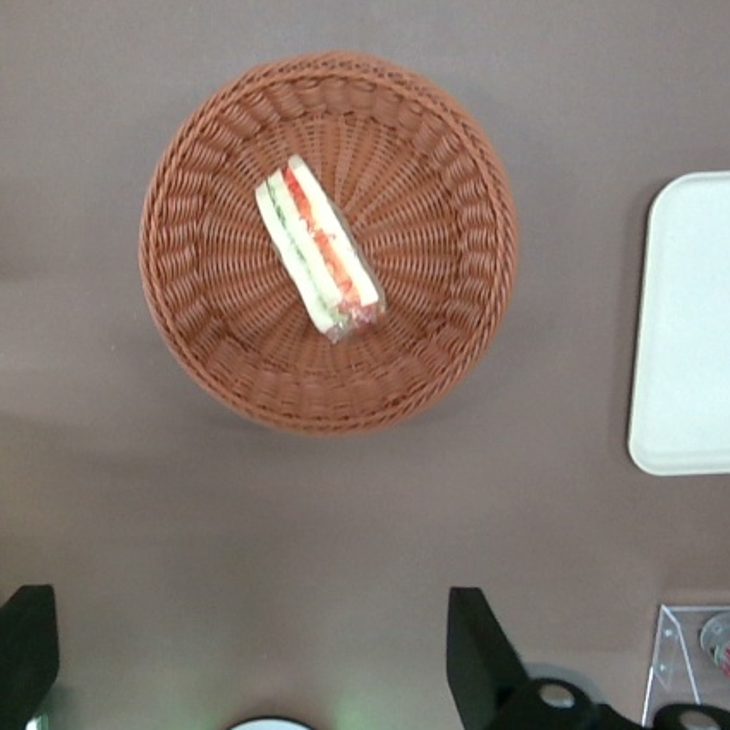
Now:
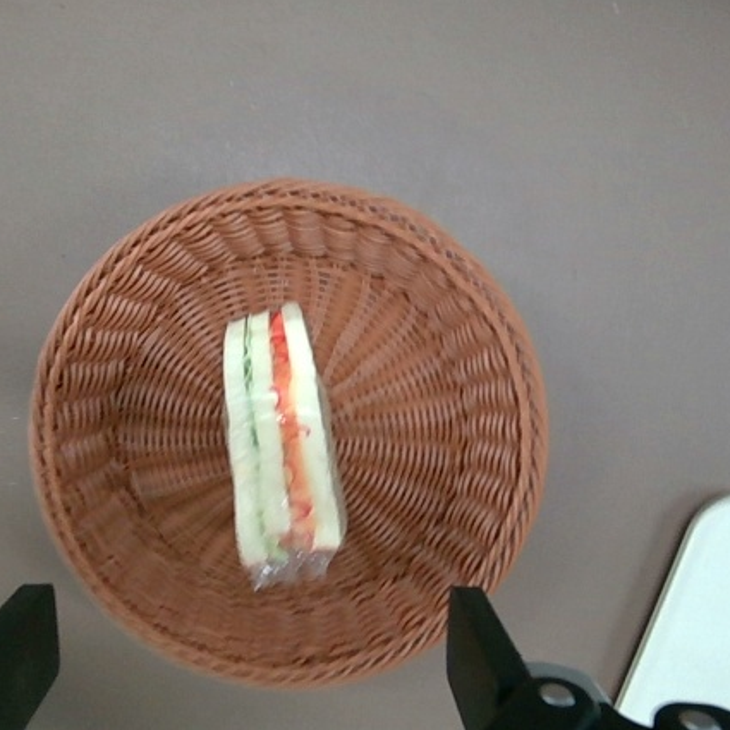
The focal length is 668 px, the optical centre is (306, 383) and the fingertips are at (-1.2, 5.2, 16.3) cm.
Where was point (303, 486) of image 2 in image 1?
[342, 270]
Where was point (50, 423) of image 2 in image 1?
[163, 302]
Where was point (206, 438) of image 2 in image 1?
[271, 278]
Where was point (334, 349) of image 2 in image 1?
[335, 179]
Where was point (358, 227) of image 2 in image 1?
[319, 81]
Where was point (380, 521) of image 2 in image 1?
[413, 292]
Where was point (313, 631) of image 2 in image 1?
[392, 384]
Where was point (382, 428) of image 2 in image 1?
[390, 223]
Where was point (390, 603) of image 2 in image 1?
[440, 346]
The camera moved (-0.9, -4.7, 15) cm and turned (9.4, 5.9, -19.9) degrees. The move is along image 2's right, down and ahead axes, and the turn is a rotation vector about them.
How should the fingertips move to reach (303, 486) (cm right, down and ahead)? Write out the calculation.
In image 1: (342, 270)
Lens distortion: small
Without the rotation = (342, 270) rotated by (-9.4, -5.9, 19.9) degrees = (291, 386)
Shift in y = 386 - 486 = -100 px
Pixels from centre = 386 - 383 = 3 px
Depth = (focal length * move down - pixels from centre * move ahead) / shift = (668 * (-4.7) - 3 * 15) / (-100) = (-3139.6 - 45) / (-100) = -3184.6 / (-100) = 31.8 cm
Right of the camera = (x - centre x) * depth / focal length = (303 - 306) * 31.8 / 668 = -0.1 cm
Down from the camera = (y - centre y) * depth / focal length = (486 - 383) * 31.8 / 668 = 4.9 cm
From the fingertips = (right, down, depth) - fingertips = (-0.1, 4.9, 31.8) - (-1.2, 5.2, 16.3) = (1.1, -0.3, 15.5) cm
Would the fingertips close on that exact spot? no
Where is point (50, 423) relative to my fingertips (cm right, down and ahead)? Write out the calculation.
In image 1: (163, 302)
Lens distortion: small
Without the rotation = (163, 302) rotated by (-9.4, -5.9, 19.9) degrees = (111, 353)
Shift in y = 353 - 423 = -70 px
Pixels from centre = 353 - 383 = -30 px
Depth = (focal length * move down - pixels from centre * move ahead) / shift = (668 * (-4.7) - (-30) * 15) / (-70) = (-3139.6 - (-450)) / (-70) = -2689.6 / (-70) = 38.4 cm
Right of the camera = (x - centre x) * depth / focal length = (50 - 306) * 38.4 / 668 = -14.7 cm
Down from the camera = (y - centre y) * depth / focal length = (423 - 383) * 38.4 / 668 = 2.3 cm
From the fingertips = (right, down, depth) - fingertips = (-14.7, 2.3, 38.4) - (-1.2, 5.2, 16.3) = (-13.5, -2.9, 22.1) cm
Would the fingertips close on that exact spot? no
